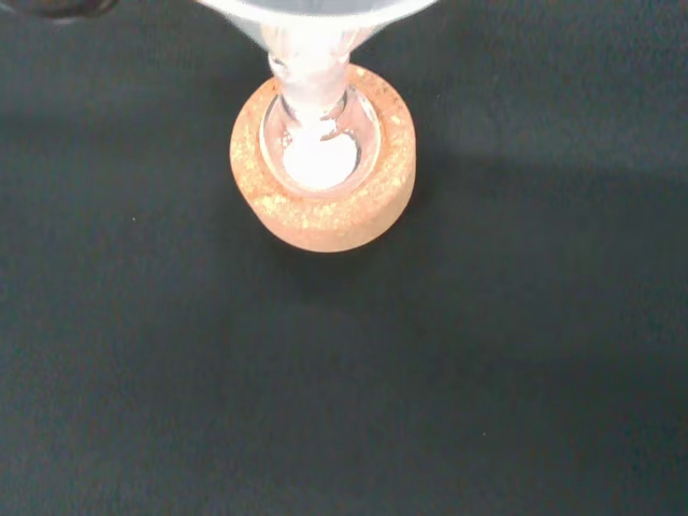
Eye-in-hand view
Input: camera to the spot at [3, 29] distance pls
I need it in mm. A rough figure will do.
Output: Around 345 mm.
Input: So how far away from us is the spot at [385, 383] in this picture (mm)? A rough figure will do.
Output: Close to 277 mm.
Input: Camera distance of the spot at [380, 261] (mm)? A rough figure will do.
Output: 292 mm, roughly.
Input: So how far is the spot at [128, 425] from the spot at [380, 261] (mm)? A rough figure will do.
Output: Just about 129 mm.
Input: What distance separates the spot at [376, 211] from the camera (mm)? A rough figure will do.
Output: Maybe 271 mm.
Input: The spot at [530, 203] from the spot at [385, 383], distance (mm)? A rough figure will do.
Output: Close to 103 mm.
